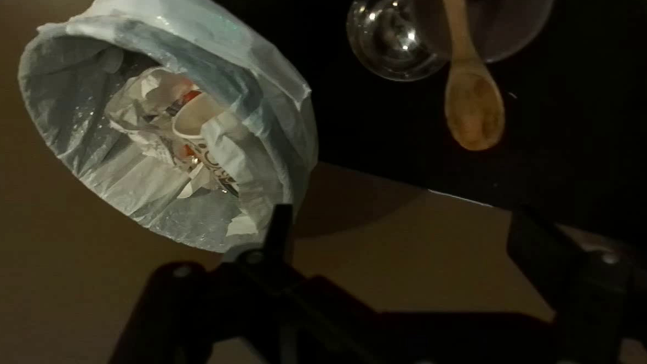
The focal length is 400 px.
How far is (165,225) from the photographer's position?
1.608ft

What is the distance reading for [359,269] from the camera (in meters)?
0.595

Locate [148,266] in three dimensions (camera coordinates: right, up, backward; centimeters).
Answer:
(-24.8, -12.0, -56.9)

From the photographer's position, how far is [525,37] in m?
0.295

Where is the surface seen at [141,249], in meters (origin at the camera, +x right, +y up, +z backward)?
(-0.262, -0.097, -0.580)

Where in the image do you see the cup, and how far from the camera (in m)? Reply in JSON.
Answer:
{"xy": [512, 22], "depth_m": 0.323}

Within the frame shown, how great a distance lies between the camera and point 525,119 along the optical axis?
532mm

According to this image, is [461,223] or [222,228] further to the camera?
[461,223]

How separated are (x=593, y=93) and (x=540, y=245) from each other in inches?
17.35

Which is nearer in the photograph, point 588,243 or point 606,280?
point 606,280

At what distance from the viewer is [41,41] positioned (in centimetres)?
31.7

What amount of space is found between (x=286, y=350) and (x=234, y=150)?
22.6cm

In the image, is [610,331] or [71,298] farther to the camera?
[71,298]

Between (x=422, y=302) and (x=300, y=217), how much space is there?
22.3 centimetres

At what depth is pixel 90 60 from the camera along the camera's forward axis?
394 mm

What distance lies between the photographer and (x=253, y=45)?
1.072ft

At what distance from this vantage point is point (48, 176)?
0.629 metres

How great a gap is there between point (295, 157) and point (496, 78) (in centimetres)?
30.5
